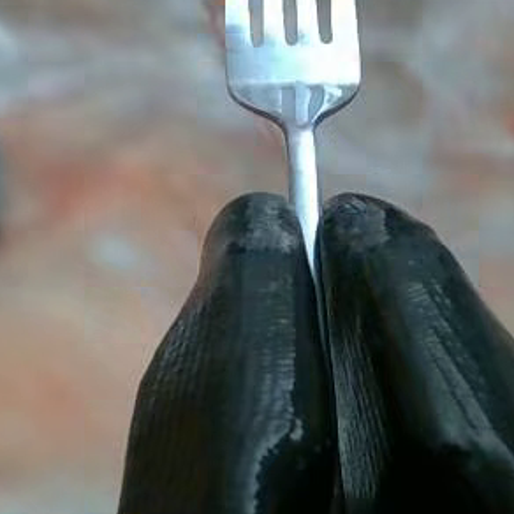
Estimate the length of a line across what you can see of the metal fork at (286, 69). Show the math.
Physical span ≈ 2.2 cm
Opposite edges: (228, 74), (360, 63)
Span in the image = √((360 - 228)² + (74 - 63)²) = 132 px
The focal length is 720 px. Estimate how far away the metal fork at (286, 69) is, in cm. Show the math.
Distance from the camera = focal length × physical span / span in the image = 720 × 2.2 / 132 = 12.0 cm
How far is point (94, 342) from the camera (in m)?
0.145
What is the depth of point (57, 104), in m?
0.220
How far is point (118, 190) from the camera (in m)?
0.187
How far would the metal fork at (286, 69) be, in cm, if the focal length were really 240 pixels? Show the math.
Distance from the camera = focal length × physical span / span in the image = 240 × 2.2 / 132 = 4.0 cm
